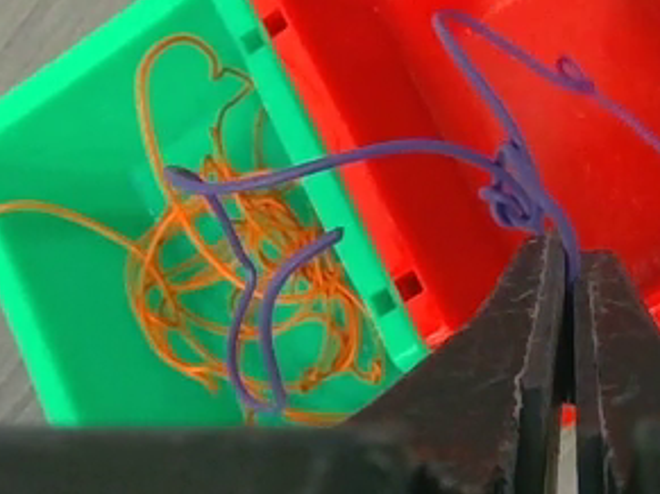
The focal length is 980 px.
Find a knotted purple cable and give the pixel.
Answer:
(515,180)

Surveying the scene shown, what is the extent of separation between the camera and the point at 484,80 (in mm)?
345

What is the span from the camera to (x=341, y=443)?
0.119 ft

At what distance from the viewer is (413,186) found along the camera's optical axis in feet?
0.995

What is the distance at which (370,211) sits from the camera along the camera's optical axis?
0.282 meters

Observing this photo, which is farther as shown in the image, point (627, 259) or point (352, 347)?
point (352, 347)

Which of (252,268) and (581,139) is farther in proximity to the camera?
(252,268)

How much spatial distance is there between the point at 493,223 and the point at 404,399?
26.0 cm

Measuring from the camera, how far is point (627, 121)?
32.2 centimetres

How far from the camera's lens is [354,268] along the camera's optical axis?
0.287m

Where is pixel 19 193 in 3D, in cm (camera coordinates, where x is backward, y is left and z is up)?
(-35.6, 9.8, 1.9)

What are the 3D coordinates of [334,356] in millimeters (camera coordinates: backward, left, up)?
(-371, -3, -39)

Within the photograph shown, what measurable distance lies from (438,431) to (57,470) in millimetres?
47

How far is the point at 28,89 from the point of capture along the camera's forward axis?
1.123ft

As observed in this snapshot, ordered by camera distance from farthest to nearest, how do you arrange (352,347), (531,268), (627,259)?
(352,347), (627,259), (531,268)

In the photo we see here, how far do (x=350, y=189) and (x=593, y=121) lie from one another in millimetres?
98

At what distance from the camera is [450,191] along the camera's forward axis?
326mm

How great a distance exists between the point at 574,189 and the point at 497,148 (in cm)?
3.2
